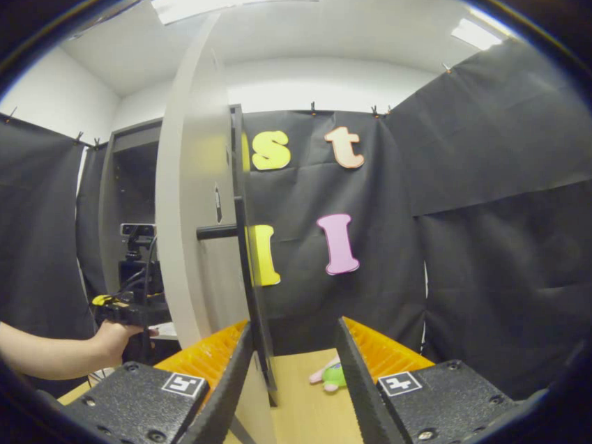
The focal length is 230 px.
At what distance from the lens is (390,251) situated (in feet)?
3.319

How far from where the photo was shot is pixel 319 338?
91.4cm

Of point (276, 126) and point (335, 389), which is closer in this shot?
point (335, 389)

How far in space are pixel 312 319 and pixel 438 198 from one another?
0.852 meters

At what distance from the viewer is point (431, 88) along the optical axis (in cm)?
79.8

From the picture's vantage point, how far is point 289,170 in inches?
43.58

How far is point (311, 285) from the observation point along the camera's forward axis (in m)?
0.969

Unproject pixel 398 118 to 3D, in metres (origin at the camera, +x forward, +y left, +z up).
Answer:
(1.084, -0.596, 0.692)

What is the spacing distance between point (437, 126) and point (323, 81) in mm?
963

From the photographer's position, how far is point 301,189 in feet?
3.567

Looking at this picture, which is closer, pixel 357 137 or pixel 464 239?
pixel 464 239

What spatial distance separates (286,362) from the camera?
747 mm

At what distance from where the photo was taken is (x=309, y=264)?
3.254 feet

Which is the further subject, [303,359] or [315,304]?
[315,304]

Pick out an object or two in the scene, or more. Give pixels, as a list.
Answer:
- black bar handle (247, 272)

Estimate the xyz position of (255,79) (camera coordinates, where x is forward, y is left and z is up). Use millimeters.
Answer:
(1372, 297, 1254)

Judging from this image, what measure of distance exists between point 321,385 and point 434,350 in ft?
2.417

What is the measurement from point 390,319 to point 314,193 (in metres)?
0.806
